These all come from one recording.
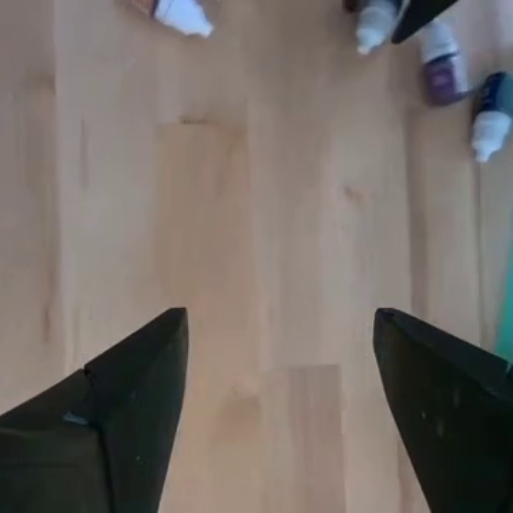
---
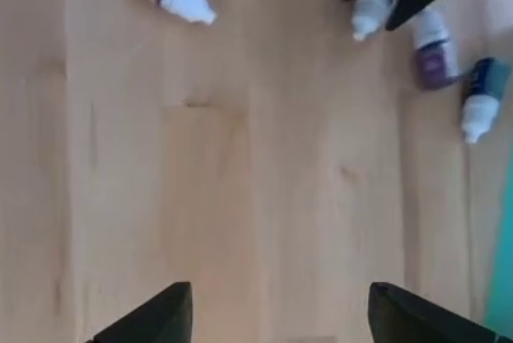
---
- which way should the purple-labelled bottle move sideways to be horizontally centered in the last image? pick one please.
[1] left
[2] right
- 1
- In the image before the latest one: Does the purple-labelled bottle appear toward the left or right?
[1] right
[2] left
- 1
